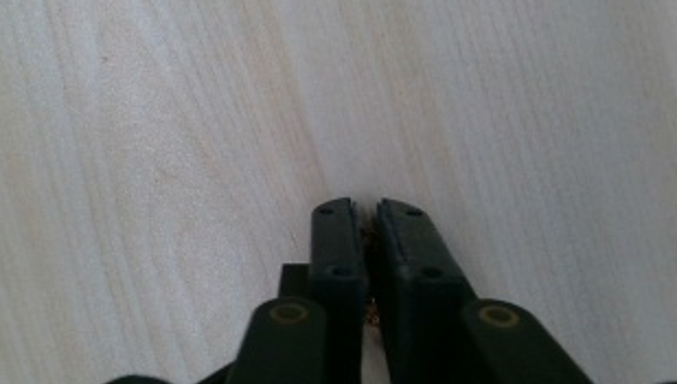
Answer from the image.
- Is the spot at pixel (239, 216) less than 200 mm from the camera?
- Yes
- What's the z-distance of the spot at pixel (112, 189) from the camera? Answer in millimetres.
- Around 111 mm.
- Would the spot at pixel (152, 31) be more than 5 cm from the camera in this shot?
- Yes
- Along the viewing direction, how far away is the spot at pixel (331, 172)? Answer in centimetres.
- 11.1 cm, roughly.
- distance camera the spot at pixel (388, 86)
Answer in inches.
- I'd say 4.3 in.
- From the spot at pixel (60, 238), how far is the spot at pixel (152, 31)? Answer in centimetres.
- Around 5.4 cm, point to point.
